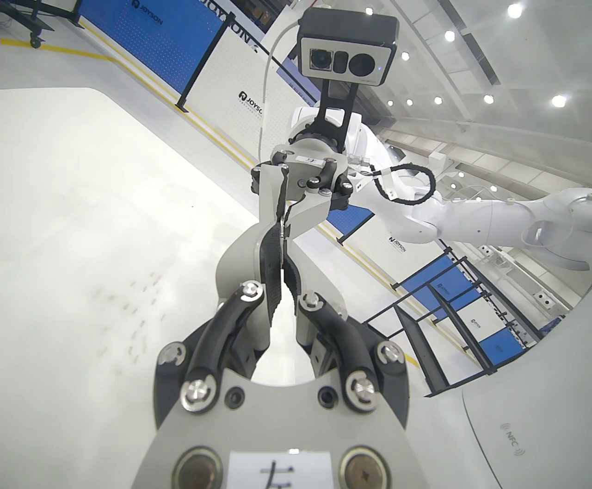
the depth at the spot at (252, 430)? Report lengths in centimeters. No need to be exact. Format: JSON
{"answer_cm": 5}
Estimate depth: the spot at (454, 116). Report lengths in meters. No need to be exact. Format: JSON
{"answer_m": 5.28}
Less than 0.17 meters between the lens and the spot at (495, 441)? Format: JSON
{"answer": false}
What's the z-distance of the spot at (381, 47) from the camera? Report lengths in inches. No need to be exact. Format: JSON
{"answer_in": 5}
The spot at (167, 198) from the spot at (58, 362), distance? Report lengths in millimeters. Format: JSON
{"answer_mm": 296}
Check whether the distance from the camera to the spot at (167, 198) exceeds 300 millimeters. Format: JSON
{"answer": true}
